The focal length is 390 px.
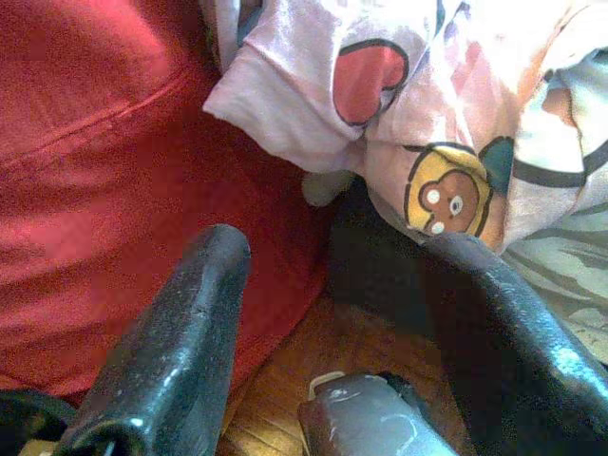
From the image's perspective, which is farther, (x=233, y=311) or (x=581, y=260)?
(x=581, y=260)

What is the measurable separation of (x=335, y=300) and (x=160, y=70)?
453 millimetres

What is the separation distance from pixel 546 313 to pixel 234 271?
2.32 inches

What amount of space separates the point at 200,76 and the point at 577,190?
250 millimetres

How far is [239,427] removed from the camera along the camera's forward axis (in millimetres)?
524

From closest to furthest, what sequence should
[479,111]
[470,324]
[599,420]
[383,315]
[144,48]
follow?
1. [599,420]
2. [470,324]
3. [144,48]
4. [479,111]
5. [383,315]

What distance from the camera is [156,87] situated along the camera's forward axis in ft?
0.745

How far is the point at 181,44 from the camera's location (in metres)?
0.235

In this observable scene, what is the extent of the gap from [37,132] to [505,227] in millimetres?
269

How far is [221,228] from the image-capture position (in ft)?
0.315

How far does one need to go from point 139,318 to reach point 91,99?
0.173 metres

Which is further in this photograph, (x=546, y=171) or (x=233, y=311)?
(x=546, y=171)

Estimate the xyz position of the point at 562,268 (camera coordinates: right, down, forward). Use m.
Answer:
(0.211, 0.034, 0.306)

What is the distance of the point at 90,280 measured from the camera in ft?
0.871

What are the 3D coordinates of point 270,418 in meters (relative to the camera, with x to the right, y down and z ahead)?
(-0.046, 0.266, 0.529)

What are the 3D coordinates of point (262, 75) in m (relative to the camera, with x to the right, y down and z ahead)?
(-0.025, -0.094, 0.236)

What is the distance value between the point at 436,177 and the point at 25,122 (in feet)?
0.766

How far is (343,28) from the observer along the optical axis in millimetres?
231

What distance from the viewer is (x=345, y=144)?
29.9cm

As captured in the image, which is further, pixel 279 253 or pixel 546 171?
pixel 279 253

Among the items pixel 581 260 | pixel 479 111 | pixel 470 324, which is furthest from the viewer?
pixel 581 260

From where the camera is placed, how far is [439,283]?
0.092 meters

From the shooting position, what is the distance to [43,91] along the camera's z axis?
17.4 cm
